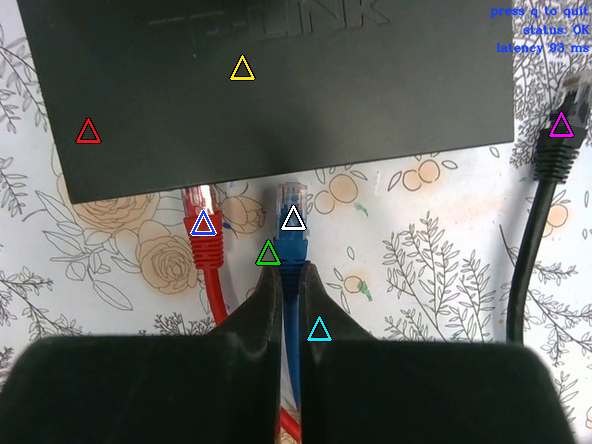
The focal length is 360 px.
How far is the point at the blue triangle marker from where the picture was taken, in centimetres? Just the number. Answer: 13.9
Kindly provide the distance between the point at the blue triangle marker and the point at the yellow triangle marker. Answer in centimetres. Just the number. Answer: 5.7
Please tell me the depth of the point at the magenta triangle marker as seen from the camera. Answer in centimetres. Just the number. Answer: 14.0
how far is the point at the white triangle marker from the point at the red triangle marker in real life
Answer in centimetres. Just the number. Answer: 7.8
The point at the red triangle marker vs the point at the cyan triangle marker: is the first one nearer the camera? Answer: Nope
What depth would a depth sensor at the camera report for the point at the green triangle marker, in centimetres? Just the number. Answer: 15.9
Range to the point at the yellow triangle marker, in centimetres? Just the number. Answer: 12.0
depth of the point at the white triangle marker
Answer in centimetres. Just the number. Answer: 14.0
